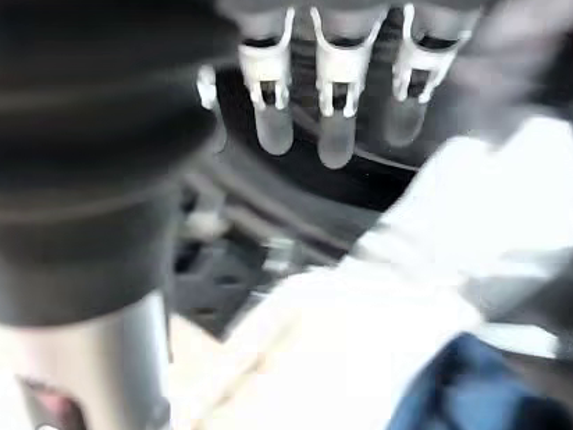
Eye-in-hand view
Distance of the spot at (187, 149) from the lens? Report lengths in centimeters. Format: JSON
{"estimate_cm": 6.5}
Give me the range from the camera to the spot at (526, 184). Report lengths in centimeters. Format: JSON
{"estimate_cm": 23.0}
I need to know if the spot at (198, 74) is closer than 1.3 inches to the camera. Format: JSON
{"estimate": false}
